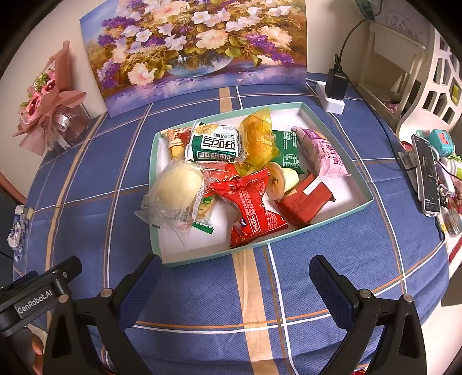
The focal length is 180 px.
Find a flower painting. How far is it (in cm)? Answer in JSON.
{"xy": [220, 56], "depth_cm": 32.7}
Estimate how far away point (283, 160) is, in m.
0.229
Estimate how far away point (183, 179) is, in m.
0.184
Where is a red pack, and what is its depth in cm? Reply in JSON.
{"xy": [244, 193], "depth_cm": 18.2}
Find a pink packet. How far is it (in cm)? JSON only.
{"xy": [318, 150], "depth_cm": 21.6}
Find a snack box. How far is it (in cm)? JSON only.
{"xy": [350, 190], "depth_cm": 22.7}
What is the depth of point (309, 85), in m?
0.384
